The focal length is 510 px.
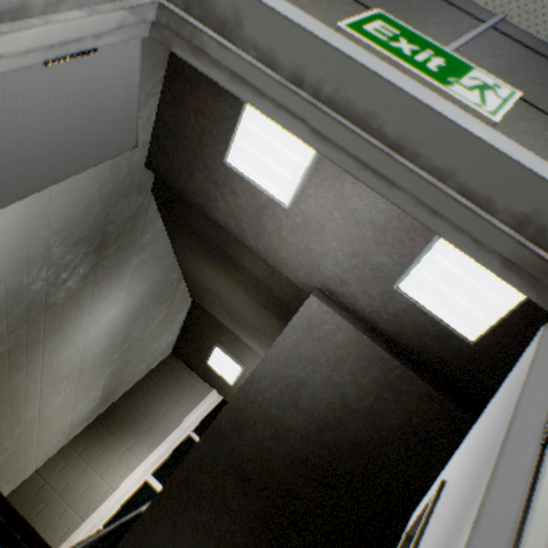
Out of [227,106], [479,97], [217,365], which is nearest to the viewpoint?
[479,97]

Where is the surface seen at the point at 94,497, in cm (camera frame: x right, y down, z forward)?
(-225, 278, 607)

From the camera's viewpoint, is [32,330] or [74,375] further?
[74,375]

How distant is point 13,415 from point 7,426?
150 millimetres

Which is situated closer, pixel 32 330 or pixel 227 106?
pixel 227 106

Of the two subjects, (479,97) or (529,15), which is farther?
(529,15)

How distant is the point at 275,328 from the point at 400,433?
1.82 meters

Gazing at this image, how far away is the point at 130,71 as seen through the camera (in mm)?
1535

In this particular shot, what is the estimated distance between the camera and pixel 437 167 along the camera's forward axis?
1266mm

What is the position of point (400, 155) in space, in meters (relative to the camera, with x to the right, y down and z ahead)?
(0.30, -0.28, 1.30)

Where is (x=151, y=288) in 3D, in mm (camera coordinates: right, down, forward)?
(-1314, 158, 5333)

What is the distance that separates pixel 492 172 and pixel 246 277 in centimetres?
292

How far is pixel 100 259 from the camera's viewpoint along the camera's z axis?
3.94m

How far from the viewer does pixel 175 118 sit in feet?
10.7

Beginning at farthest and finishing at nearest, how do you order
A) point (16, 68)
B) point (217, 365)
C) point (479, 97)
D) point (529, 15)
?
point (217, 365) → point (529, 15) → point (479, 97) → point (16, 68)

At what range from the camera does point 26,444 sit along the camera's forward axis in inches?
204

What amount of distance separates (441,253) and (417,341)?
2.10 ft

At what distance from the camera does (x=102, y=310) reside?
181 inches

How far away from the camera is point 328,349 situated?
324cm

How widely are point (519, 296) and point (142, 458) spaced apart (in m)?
5.48

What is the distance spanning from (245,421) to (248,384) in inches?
10.2

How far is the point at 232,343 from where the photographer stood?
6.93 meters

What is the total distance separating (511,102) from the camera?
56.9 inches
